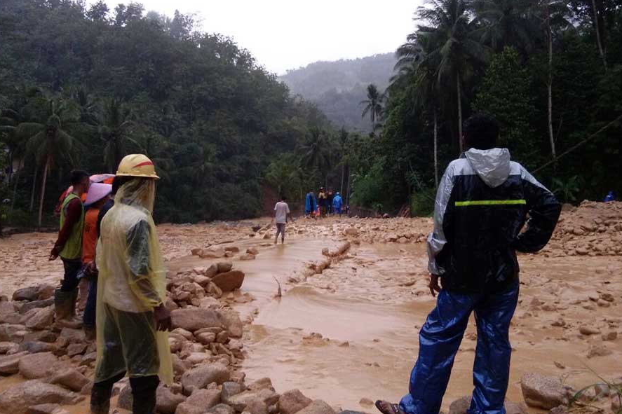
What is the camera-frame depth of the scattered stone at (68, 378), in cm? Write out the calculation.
Opposite edges: (48, 379), (89, 382)
Physical span across the line of sight ≈ 28.4 cm
Apparent span = sqrt((89 - 48)^2 + (382 - 379)^2) = 41 px
Focal length ≈ 480 px
Distance = focal length * physical span / apparent span = 480 * 28.4 / 41 = 332.5 cm
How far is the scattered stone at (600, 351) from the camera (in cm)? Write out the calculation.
Opposite edges: (586, 355), (612, 352)
Physical span across the line of sight ≈ 22.8 cm
Apparent span = sqrt((612 - 586)^2 + (355 - 352)^2) = 26 px
Distance = focal length * physical span / apparent span = 480 * 22.8 / 26 = 420.9 cm
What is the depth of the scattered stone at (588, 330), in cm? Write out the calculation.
Opposite edges: (578, 330), (599, 331)
Physical span across the line of sight ≈ 21.3 cm
Apparent span = sqrt((599 - 578)^2 + (331 - 330)^2) = 21 px
Distance = focal length * physical span / apparent span = 480 * 21.3 / 21 = 486.9 cm
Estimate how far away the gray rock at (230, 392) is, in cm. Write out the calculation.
Opposite edges: (221, 399), (243, 385)
Physical span across the line of sight ≈ 16.7 cm
Apparent span = sqrt((243 - 221)^2 + (399 - 385)^2) = 26 px
Distance = focal length * physical span / apparent span = 480 * 16.7 / 26 = 308.3 cm
